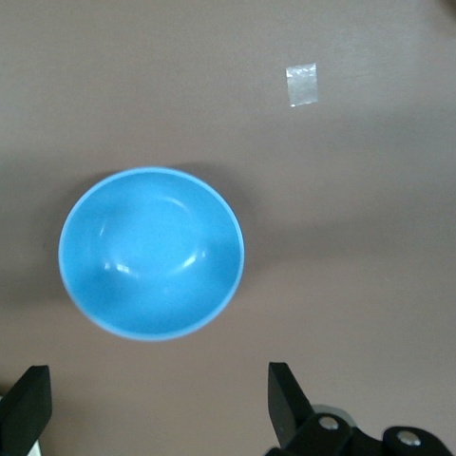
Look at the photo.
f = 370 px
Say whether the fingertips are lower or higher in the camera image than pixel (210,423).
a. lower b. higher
b.
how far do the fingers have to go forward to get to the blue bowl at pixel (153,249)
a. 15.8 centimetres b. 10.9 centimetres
a.
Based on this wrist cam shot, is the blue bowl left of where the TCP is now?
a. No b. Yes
b.
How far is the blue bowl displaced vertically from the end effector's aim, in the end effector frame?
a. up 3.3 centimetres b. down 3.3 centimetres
a.
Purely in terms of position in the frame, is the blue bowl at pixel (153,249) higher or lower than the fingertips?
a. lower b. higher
b.
